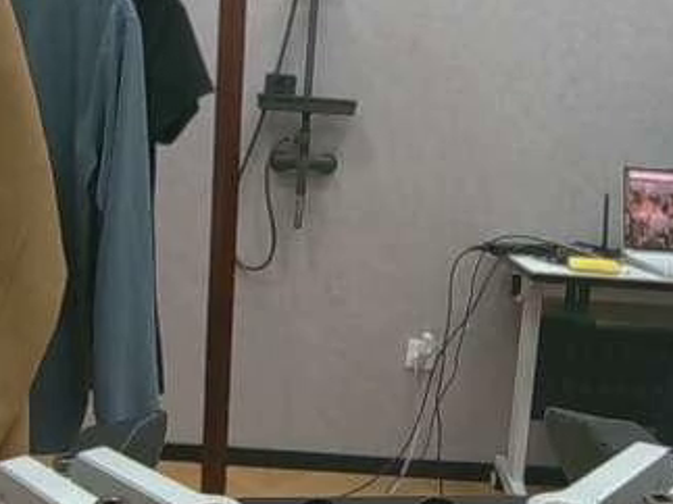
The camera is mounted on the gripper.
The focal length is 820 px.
Question: So how far away from us is the rack at (x=226, y=165) in this picture, in m? No need to be exact.
Answer: 1.5

Question: For the log: distance between pixel (x=542, y=32) and the rack at (x=226, y=165), in m? No need to be exact.
Answer: 1.3

Question: I want to know how far pixel (x=221, y=203) is from the camera. [m] No need to be exact.
Answer: 1.5

Question: Please tell me the depth of pixel (x=601, y=250) as seen from the camera. [m] No need to be exact.
Answer: 2.2

Question: Calculate the distance from pixel (x=221, y=203) to pixel (x=511, y=261). [m] No need to be exact.
Answer: 0.9

Question: Looking at this photo, what's the depth of pixel (x=342, y=411), in m? No need to be exact.
Answer: 2.5

